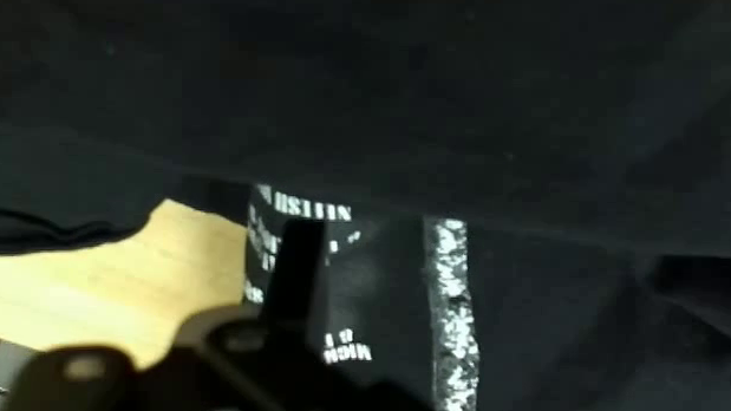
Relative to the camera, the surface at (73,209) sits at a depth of 29.5 centimeters.
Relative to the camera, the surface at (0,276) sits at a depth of 36.7 centimeters.
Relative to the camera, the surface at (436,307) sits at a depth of 27.7 centimeters.
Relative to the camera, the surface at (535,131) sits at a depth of 18.7 centimeters.
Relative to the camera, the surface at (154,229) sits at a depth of 33.4 centimeters.
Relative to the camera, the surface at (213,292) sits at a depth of 37.1 centimeters.
